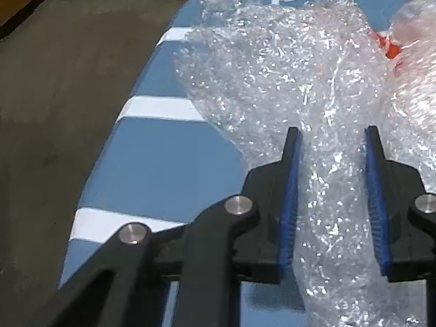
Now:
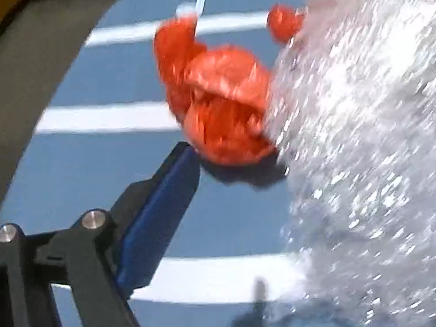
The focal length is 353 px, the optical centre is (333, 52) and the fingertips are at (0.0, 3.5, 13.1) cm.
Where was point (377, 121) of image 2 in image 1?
out of view
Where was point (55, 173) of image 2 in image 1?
[141, 157]
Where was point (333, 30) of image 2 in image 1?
[426, 56]
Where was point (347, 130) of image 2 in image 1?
out of view
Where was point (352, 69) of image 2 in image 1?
out of view
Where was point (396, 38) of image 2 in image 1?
out of view
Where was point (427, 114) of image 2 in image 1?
out of view
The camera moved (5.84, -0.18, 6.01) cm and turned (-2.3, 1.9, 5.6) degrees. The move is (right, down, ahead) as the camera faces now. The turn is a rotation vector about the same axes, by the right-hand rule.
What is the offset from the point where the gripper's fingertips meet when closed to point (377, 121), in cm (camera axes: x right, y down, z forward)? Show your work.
Same point in image 1: out of view, so can't triangulate
Depth ≈ 15.4 cm
Right of the camera = (x − centre x) × depth ÷ focal length = (377 − 333) × 15.4 ÷ 353 = 1.9 cm
Down from the camera = (y − centre y) × depth ÷ focal length = (121 − 52) × 15.4 ÷ 353 = 3.0 cm
Offset = (right, down, depth) − fingertips = (1.9, 3.0, 15.4) − (0.0, 3.5, 13.1) = (1.9, -0.5, 2.3) cm
Is that point where the fingertips would close? no
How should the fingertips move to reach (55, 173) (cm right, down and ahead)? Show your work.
Same point in image 1: (141, 157)
Lens distortion: too large to triangulate
Depth ≈ 19.0 cm
Right of the camera ≈ -20.9 cm
Down from the camera ≈ 9.1 cm
Offset = (right, down, depth) − fingertips = (-20.9, 9.1, 19.0) − (0.0, 3.5, 13.1) = (-20.9, 5.6, 5.9) cm
Is that point where the fingertips would close? no
